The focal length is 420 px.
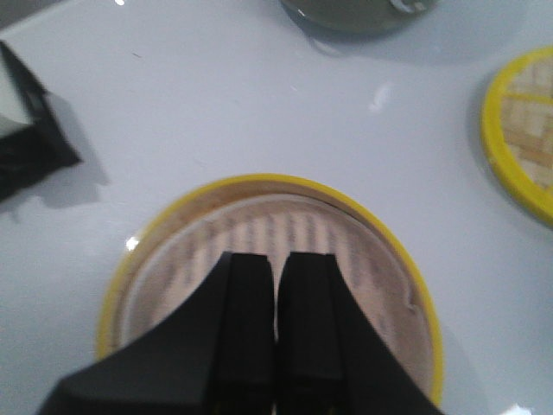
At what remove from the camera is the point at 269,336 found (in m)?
0.08

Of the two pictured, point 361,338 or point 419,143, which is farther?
point 419,143

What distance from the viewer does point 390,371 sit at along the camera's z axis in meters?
0.07

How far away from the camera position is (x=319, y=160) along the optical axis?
450 millimetres

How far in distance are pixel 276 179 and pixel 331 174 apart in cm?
15.2

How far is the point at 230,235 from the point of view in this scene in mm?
318

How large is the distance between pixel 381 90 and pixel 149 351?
1.497 feet

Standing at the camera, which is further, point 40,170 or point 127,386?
point 40,170

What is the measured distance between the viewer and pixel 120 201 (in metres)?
0.44

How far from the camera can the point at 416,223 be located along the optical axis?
1.363 feet

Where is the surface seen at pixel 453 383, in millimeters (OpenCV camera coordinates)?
(146, 162, 355)

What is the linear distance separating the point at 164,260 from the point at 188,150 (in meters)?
0.18

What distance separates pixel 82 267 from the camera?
1.353ft

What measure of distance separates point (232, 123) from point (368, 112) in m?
0.15

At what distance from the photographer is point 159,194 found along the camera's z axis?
1.450ft

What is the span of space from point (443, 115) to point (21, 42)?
0.52 metres

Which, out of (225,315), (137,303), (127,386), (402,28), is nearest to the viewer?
(127,386)

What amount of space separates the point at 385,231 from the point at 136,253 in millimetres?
165

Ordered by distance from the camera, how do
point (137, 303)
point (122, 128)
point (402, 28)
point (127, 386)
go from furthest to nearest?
point (402, 28)
point (122, 128)
point (137, 303)
point (127, 386)

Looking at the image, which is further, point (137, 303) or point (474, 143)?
point (474, 143)

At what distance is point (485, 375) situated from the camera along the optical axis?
357mm

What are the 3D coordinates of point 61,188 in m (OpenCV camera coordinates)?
(-0.226, 0.001, 0.448)

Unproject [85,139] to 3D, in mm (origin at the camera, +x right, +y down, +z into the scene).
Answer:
(-212, -54, 473)
